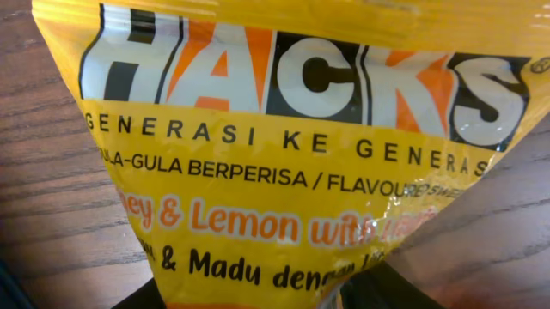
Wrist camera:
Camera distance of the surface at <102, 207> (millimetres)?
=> 104 millimetres
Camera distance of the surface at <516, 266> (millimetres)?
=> 118 millimetres
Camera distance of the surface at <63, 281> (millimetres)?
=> 116 millimetres
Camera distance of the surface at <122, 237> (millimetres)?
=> 109 millimetres
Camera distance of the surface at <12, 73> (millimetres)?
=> 87 millimetres
